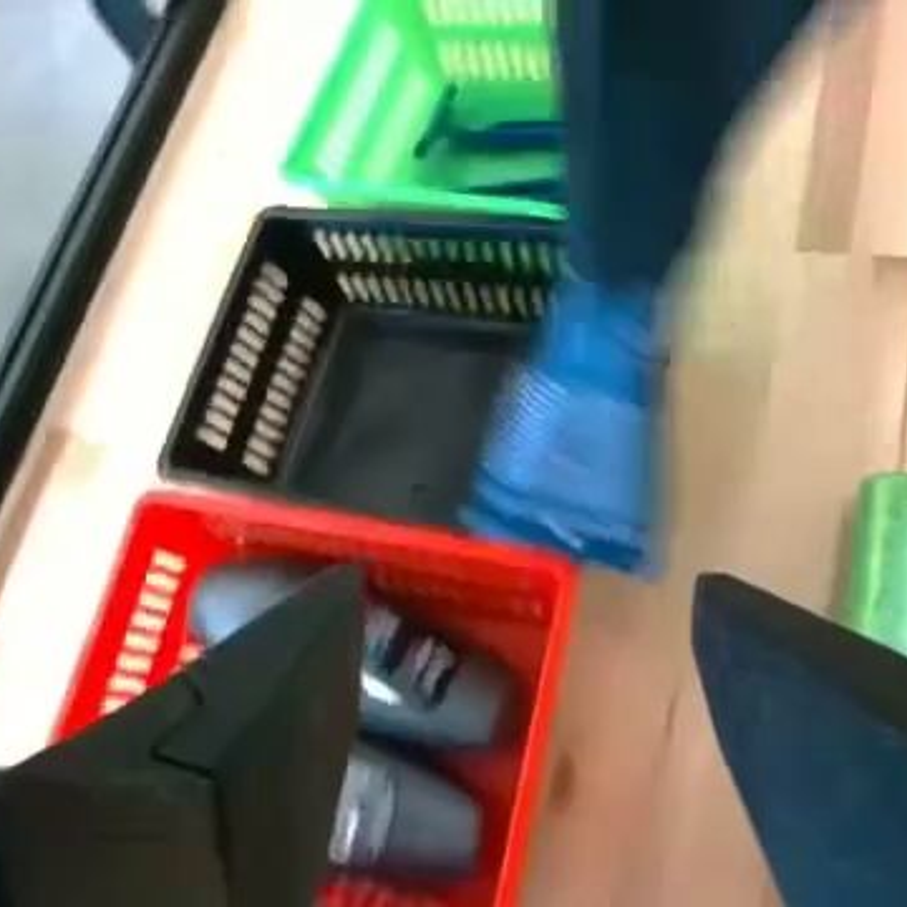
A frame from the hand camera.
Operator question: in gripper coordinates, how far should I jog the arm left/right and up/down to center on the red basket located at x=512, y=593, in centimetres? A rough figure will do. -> right 1 cm, then down 7 cm
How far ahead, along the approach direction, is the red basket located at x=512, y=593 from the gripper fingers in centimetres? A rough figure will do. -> about 12 cm
